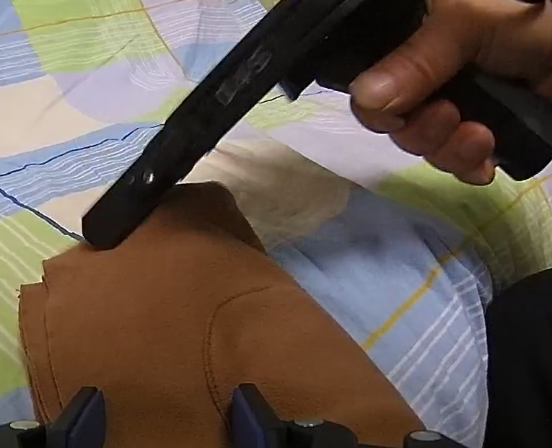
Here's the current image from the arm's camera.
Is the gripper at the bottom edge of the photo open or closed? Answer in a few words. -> It looks open.
How far is it from the garment near [193, 327] over to the spot at pixel [68, 60], in cm? Tell me briefly. -> Estimated: 50.3 centimeters.
Which is closer to where the photo was taken from, the spot at pixel [457, 40] or the spot at pixel [193, 17]? Answer in a sentence. -> The spot at pixel [457, 40] is in front.
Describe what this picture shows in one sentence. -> A hand holds a black tool over a piece of brown stitched cloth lying on a multicoloured checked sheet, with dark gripper tips along the bottom edge.
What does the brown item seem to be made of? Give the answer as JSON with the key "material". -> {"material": "fabric"}
